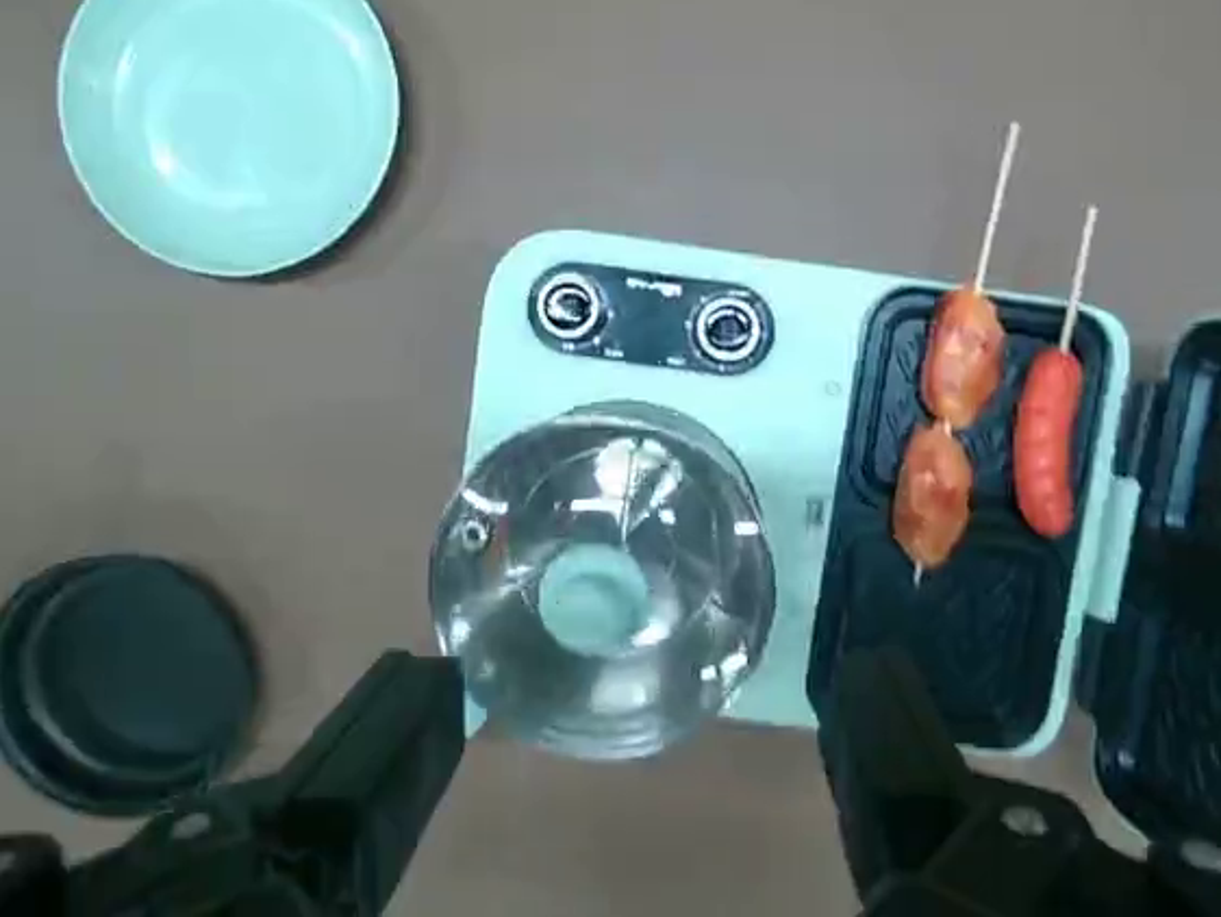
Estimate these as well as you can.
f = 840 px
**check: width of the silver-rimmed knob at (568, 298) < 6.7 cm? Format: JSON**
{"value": true}

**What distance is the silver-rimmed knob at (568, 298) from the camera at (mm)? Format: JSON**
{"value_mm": 454}

